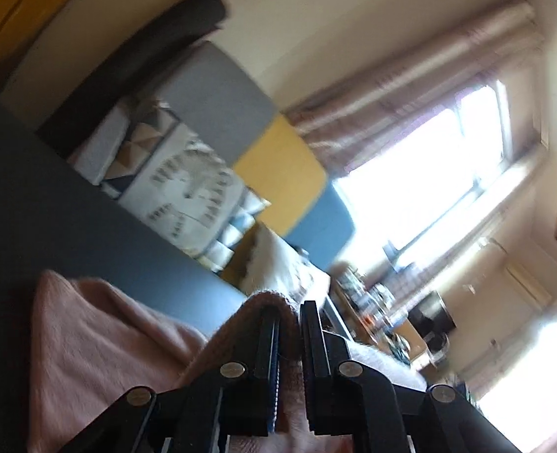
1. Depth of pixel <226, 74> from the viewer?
about 928mm
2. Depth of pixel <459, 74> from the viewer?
about 1215mm
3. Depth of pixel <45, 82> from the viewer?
about 835mm
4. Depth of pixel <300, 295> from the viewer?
about 1241mm
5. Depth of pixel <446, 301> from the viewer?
about 2966mm
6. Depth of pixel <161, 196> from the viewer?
about 831mm
